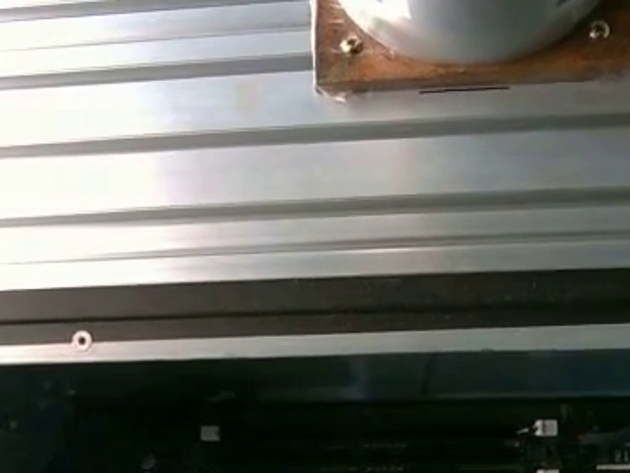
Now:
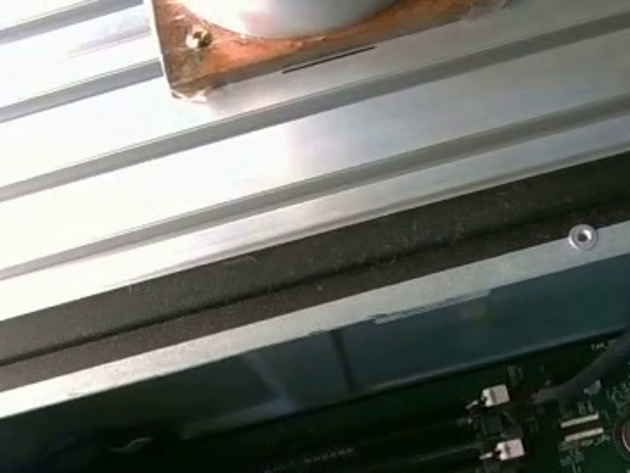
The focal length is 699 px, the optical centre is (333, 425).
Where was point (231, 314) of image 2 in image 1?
[372, 321]
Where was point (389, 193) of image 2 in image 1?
[490, 224]
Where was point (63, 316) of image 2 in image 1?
[238, 291]
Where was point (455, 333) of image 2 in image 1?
[529, 368]
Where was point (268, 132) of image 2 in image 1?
[394, 143]
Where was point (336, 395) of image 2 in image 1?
[407, 394]
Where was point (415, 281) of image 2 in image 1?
[524, 329]
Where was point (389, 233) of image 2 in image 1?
[512, 287]
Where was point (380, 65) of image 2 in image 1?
[509, 106]
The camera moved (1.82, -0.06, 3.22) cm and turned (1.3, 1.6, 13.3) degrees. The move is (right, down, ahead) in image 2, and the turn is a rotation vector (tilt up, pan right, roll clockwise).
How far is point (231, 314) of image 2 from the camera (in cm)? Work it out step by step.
Match in image 1: (372, 321)
Lens distortion: small
Without the rotation = (372, 321) rotated by (-1.3, -1.6, -13.3) degrees = (329, 333)
Parallax in x = 329 - 231 = 98 px
Pixels from centre = 329 - 333 = -4 px
Depth = (focal length × move right - pixels from centre × move ahead) / parallax = (699 × 1.82 - (-4) × 3.22) / 98 = (1272.18 - (-12.88)) / 98 = 1285.06 / 98 = 13.1 cm
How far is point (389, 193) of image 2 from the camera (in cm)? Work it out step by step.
Match in image 1: (490, 224)
Lens distortion: small
Without the rotation = (490, 224) rotated by (-1.3, -1.6, -13.3) degrees = (421, 214)
Parallax in x = 421 - 389 = 32 px
Pixels from centre = 421 - 333 = 88 px
Depth = (focal length × move right - pixels from centre × move ahead) / parallax = (699 × 1.82 - 88 × 3.22) / 32 = (1272.18 - 283.36) / 32 = 988.82 / 32 = 30.9 cm
